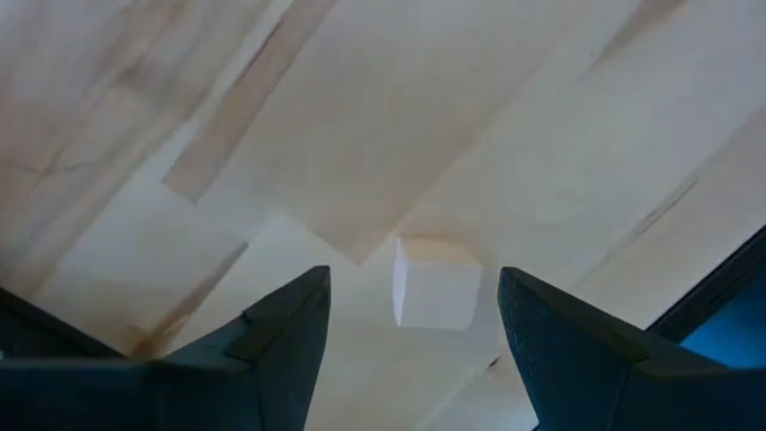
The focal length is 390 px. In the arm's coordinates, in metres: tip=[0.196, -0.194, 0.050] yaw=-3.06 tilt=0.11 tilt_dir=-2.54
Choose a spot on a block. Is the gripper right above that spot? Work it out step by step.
Block: pixel (437, 268)
Spot straight below the gripper: (395, 219)
Gap right in the image: about 0.010 m
Gap up in the image: about -0.008 m
Image right, in the arm's axes = (cos(yaw), sin(yaw)) = (cos(-3.06), sin(-3.06)) = (-0.997, -0.082)
Image up, in the arm's axes = (-sin(yaw), cos(yaw)) = (0.082, -0.997)
Move = gap right * image right + gap up * image up = 0.010 * (-0.997, -0.082) + (-0.008) * (0.082, -0.997) = (-0.011, 0.007) m
New position = tip + move = (0.196, -0.194) + (-0.011, 0.007) = (0.185, -0.187) m
Length of the move = sqrt((-0.011)^2 + 0.007^2) = 0.013 m
Lined up (within 0.02 m)? 0.013 < 0.02, so yes
